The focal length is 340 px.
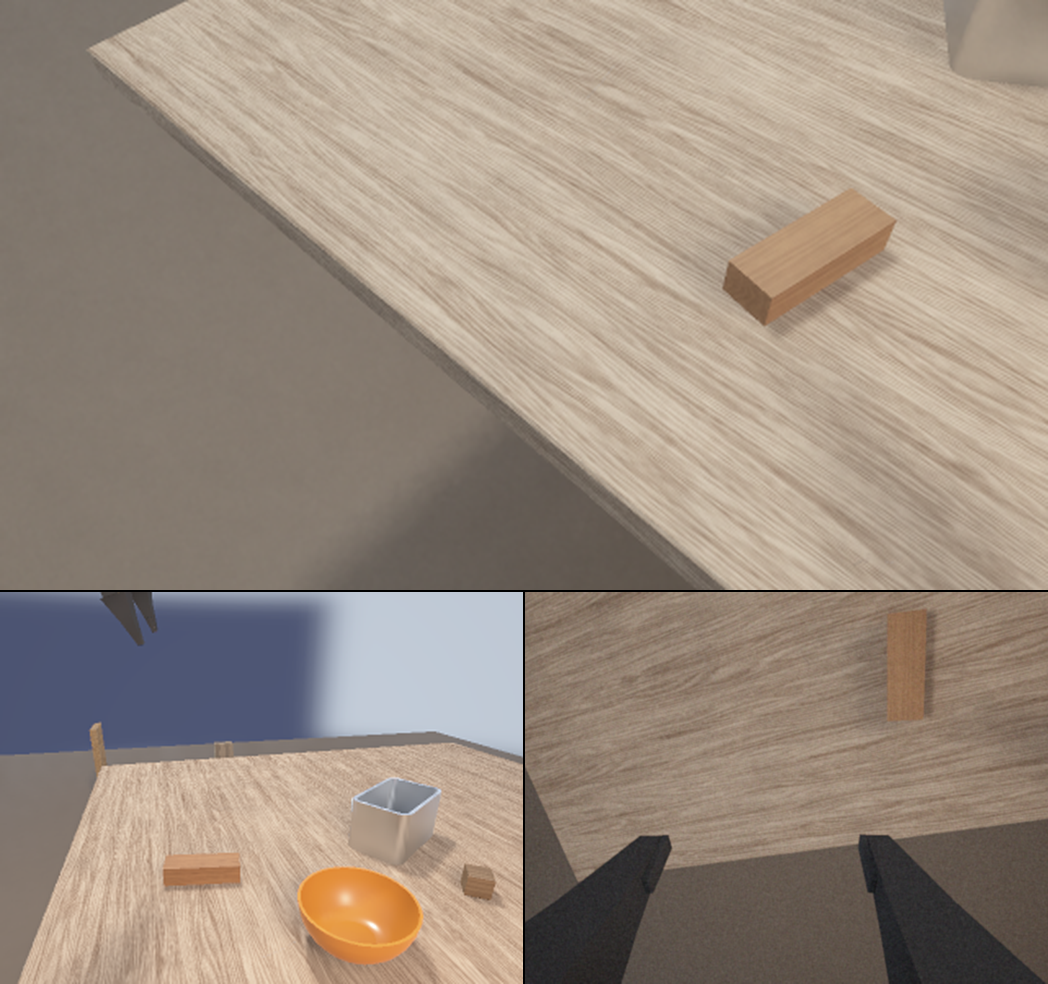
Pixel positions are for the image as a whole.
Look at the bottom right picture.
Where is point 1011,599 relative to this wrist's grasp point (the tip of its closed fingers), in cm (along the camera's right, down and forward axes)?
(21.7, -19.2, 20.8)

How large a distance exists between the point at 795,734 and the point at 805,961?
1.60m

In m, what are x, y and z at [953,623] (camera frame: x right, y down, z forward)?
(0.165, -0.161, 0.334)

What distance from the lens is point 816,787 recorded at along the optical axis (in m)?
0.42

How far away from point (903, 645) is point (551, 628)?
44.8 centimetres

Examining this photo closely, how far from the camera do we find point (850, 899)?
1537mm

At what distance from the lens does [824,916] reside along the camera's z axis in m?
1.60

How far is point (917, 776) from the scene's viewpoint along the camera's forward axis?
386 millimetres

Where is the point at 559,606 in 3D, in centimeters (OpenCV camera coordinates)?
(-29.1, -23.3, 44.5)

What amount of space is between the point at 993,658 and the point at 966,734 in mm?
76

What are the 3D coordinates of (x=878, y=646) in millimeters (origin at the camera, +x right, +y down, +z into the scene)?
(97, -148, 358)

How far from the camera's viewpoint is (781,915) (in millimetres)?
1664

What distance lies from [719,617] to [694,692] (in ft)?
0.30

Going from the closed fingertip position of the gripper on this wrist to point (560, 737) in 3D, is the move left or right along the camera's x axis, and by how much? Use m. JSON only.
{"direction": "left", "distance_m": 0.323}

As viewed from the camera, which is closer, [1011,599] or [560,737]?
[1011,599]

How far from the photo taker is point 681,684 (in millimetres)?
431

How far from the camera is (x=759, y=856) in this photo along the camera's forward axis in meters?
0.47

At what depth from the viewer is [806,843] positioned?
0.45 meters

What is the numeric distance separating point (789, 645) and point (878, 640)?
0.10m

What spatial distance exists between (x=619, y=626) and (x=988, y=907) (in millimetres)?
1560

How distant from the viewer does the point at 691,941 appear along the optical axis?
1.88 m
